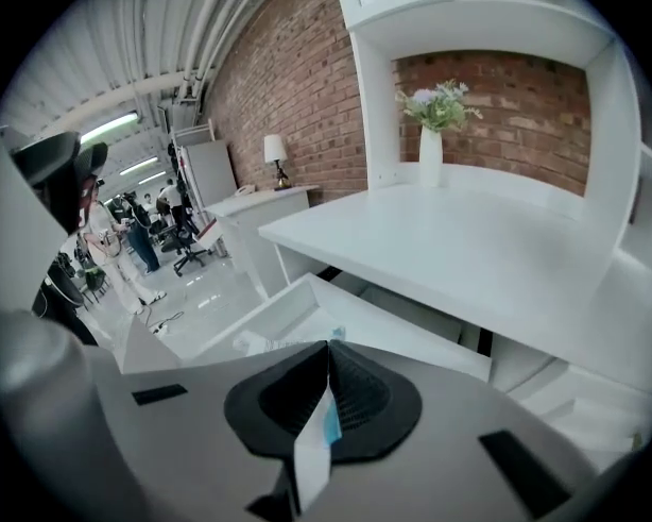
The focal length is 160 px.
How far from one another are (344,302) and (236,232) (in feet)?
2.64

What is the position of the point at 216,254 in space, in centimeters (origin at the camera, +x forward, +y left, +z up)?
(221.0, 169.5, 10.2)

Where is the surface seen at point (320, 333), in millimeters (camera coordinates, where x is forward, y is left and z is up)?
(307, 12, -146)

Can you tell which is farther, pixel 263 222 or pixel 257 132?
pixel 257 132

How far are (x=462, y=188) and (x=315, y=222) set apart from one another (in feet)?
1.78

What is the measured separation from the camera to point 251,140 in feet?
4.31

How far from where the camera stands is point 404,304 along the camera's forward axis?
51.1 centimetres

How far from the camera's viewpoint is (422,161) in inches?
17.02

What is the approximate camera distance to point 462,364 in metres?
0.14

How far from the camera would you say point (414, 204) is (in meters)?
0.29

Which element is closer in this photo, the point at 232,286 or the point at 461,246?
the point at 461,246

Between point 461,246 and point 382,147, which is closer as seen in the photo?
point 461,246

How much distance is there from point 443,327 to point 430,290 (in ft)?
1.50

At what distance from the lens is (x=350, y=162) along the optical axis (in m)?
0.78

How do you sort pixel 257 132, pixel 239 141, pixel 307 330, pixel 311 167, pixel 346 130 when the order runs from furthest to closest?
1. pixel 239 141
2. pixel 257 132
3. pixel 311 167
4. pixel 346 130
5. pixel 307 330

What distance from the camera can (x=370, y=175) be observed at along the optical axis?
17.67 inches

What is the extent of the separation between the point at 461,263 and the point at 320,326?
278 mm

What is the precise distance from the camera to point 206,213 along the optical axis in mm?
1750

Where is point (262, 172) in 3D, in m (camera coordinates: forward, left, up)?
(1.428, 0.629, 0.876)

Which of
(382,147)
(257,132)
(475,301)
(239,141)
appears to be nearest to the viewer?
(475,301)

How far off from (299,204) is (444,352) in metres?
0.98

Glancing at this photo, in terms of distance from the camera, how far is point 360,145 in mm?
696

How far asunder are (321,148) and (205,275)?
6.276 ft
